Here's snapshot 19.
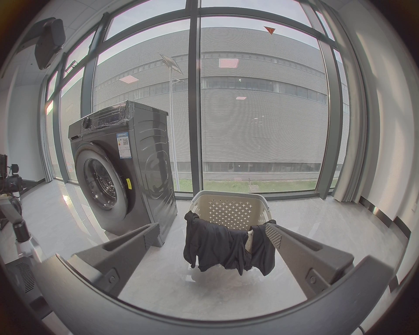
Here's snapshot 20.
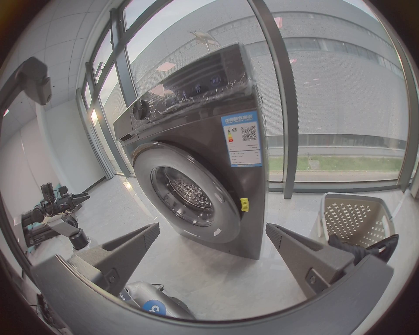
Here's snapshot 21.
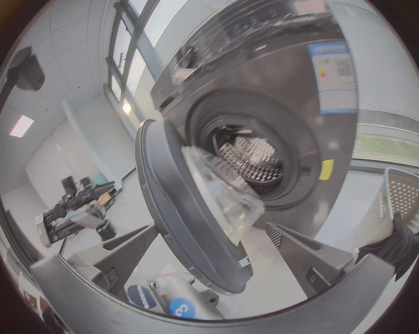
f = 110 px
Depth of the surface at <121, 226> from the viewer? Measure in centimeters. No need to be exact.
124 cm.
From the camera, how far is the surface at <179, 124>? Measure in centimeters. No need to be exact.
39 cm.
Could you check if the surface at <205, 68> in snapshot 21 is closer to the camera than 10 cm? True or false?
False.
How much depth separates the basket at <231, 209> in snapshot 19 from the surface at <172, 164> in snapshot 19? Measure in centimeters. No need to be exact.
45 cm.
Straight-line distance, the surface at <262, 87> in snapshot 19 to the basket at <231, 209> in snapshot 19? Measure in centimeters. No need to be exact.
104 cm.
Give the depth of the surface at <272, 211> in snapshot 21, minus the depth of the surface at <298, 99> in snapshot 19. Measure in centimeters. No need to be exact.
-44 cm.
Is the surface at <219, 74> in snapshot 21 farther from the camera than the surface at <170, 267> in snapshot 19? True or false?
False.
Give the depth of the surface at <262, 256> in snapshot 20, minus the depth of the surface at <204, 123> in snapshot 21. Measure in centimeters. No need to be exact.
17 cm.
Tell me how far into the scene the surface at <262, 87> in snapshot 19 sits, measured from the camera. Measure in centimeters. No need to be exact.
83 cm.
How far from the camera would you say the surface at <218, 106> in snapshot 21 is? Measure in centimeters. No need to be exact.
25 cm.
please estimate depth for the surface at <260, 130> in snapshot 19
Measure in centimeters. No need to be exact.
96 cm.
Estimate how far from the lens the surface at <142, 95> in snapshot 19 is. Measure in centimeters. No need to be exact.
90 cm.
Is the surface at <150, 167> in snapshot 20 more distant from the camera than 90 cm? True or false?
False.
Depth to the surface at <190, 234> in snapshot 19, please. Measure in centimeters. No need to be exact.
40 cm.
